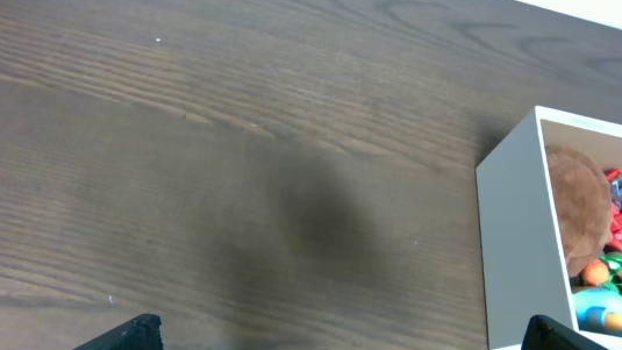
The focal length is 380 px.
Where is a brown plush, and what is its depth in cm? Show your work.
Position in the image: (581, 192)
Edge pixels: (574, 150), (592, 258)
Apparent size = sqrt((592 - 574)**2 + (258 - 150)**2) = 109 px
Physical size ~ 9.3 cm
Distance from the camera = focal length * physical size / apparent size = 380 * 9.3 / 109 = 32.4 cm
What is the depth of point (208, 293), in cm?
29.5
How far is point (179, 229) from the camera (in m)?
0.314
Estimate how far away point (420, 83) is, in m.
0.445
